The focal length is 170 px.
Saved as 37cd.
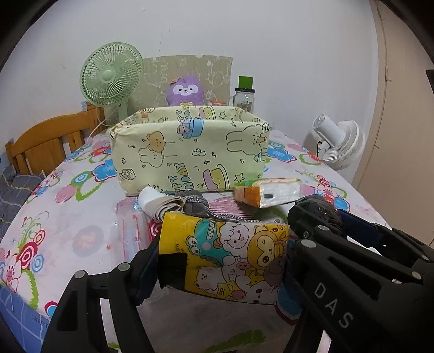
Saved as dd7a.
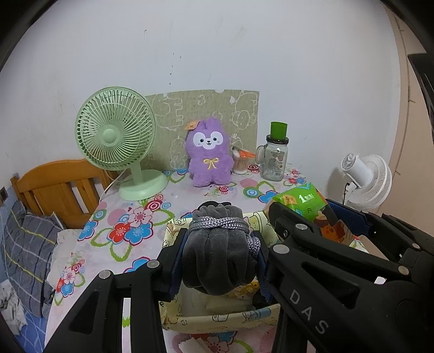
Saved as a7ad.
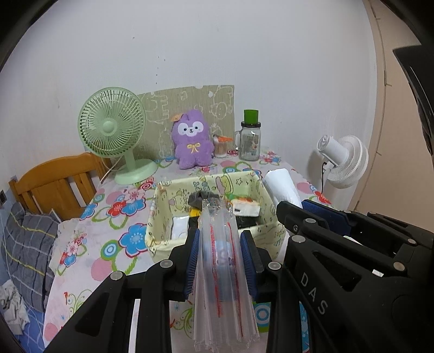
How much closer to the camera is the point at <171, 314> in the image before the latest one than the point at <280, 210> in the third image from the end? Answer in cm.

6.9

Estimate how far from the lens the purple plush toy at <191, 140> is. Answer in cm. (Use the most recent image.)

54.5

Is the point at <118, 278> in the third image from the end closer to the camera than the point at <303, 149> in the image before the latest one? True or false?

True

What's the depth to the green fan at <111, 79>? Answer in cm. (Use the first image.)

32.5

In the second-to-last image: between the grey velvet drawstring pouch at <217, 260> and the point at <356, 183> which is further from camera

point at <356, 183>

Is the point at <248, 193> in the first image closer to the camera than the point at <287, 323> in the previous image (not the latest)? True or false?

False

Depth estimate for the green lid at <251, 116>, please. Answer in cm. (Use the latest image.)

52.4

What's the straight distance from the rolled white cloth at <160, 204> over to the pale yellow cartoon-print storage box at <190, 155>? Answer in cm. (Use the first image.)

8.0

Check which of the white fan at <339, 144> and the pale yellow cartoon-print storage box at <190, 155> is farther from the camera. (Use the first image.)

white fan

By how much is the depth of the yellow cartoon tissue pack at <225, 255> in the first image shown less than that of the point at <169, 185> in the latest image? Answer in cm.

22.9

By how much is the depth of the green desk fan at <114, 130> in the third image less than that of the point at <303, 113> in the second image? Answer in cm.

18.2

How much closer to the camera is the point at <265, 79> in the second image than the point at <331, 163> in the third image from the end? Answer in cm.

17.3

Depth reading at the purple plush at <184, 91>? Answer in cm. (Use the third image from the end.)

50.9

